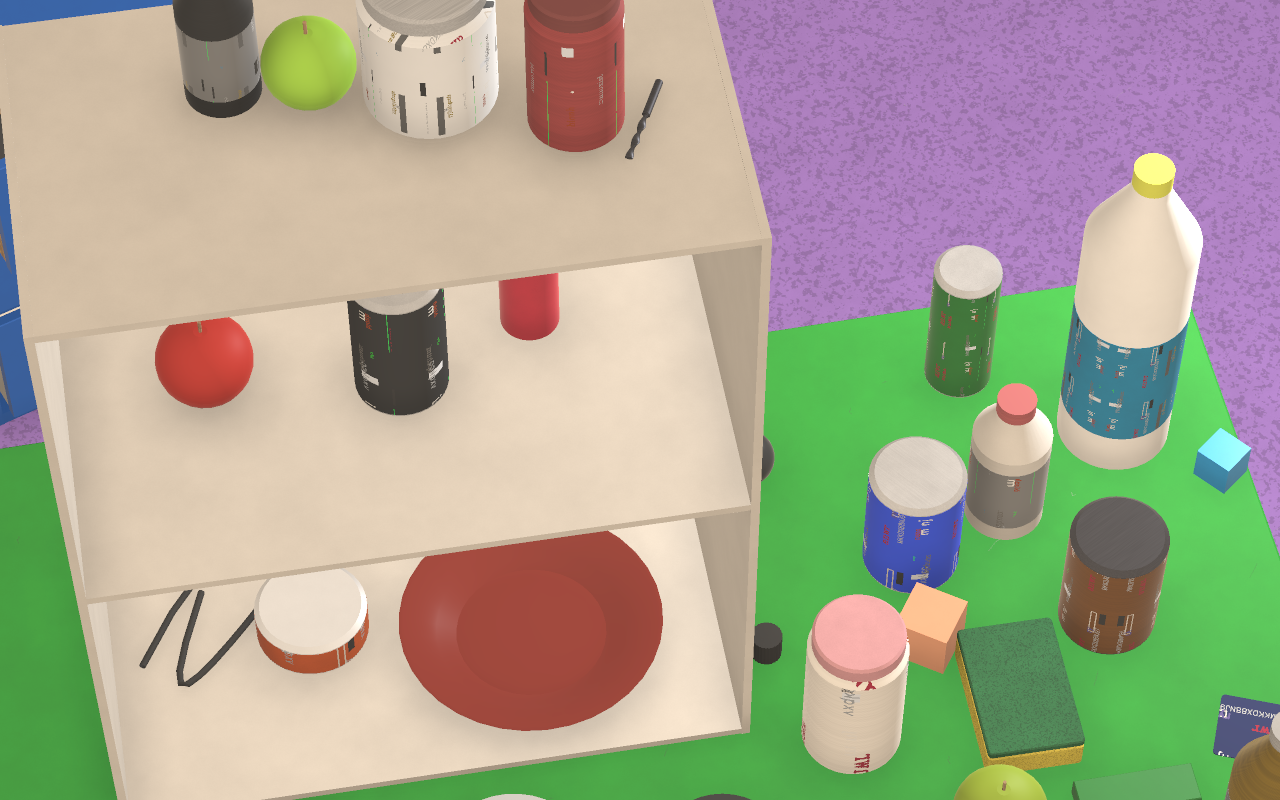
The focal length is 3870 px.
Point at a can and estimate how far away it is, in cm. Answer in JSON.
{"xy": [400, 351], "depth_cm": 263.3}
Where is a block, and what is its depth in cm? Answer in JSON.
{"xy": [1222, 460], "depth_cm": 300.0}
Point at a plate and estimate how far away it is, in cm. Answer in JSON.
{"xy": [532, 629], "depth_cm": 292.8}
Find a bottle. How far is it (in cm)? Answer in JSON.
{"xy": [1129, 320], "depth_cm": 288.3}
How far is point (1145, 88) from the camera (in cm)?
429.7
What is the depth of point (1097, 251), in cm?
285.6
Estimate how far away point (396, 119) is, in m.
2.456
